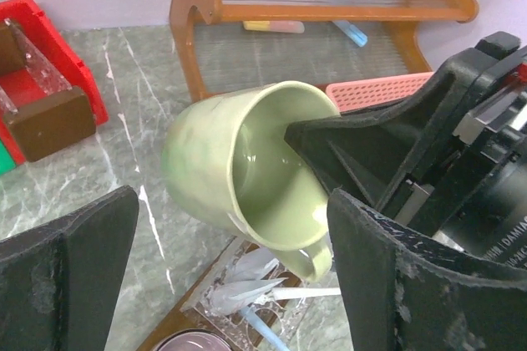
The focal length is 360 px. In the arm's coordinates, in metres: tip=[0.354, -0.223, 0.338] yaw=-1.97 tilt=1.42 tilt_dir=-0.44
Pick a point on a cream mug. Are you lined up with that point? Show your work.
Cream mug: pixel (242, 183)
Spot straight below the gripper: (220, 209)
Error right in the picture ≈ 0.031 m
Error up in the picture ≈ 0.048 m
Picture right, in the arm's axes = (cos(yaw), sin(yaw)) = (cos(-1.97), sin(-1.97)) = (-0.389, -0.921)
Picture up, in the arm's axes = (-sin(yaw), cos(yaw)) = (0.921, -0.389)
Move = error right * picture right + error up * picture up = 0.031 * (-0.389, -0.921) + 0.048 * (0.921, -0.389) = (0.032, -0.047) m
New position = tip + move = (0.354, -0.223) + (0.032, -0.047) = (0.386, -0.270) m
Distance to move = sqrt(0.032^2 + (-0.047)^2) = 0.057 m
Lined up (within 0.02 m)? 0.057 >= 0.02, so no
